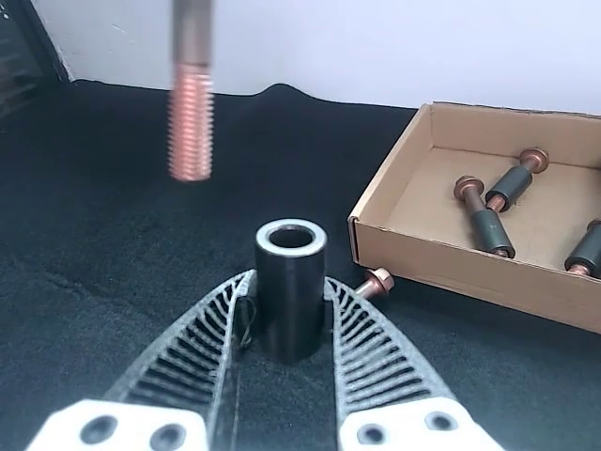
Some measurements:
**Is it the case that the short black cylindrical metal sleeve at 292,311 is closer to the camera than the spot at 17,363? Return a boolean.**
True

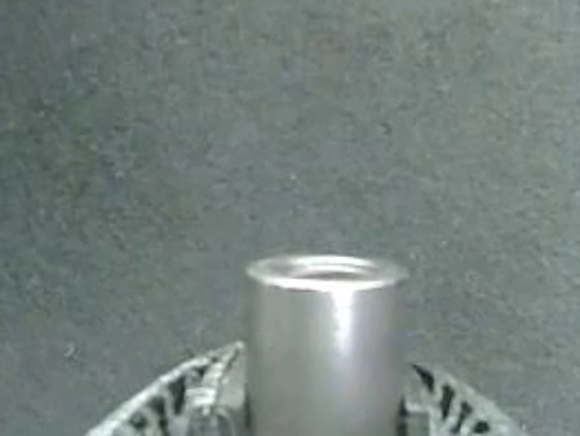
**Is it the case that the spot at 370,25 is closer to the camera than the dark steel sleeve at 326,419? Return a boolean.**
False

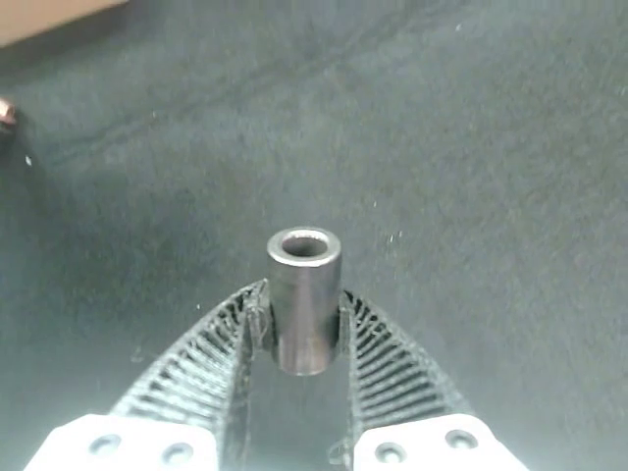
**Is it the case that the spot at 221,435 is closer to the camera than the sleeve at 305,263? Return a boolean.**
True

